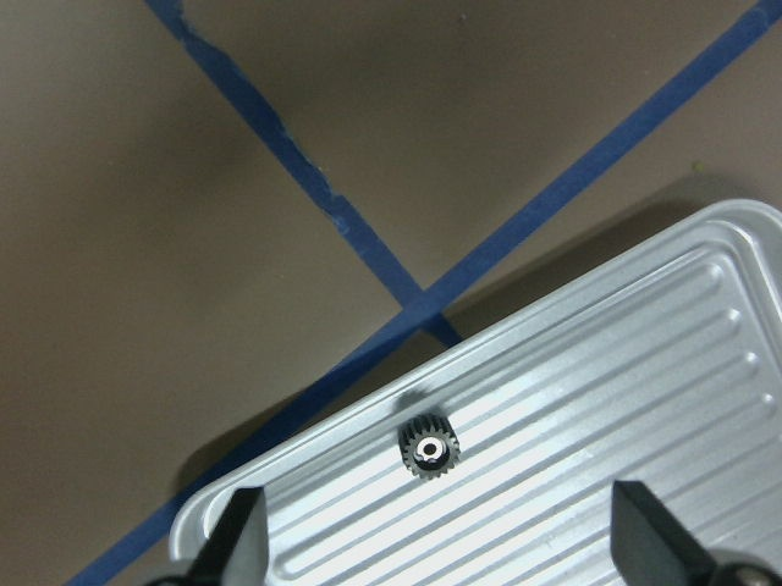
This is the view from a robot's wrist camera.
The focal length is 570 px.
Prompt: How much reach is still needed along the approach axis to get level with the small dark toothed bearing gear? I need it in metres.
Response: ~0.05 meters

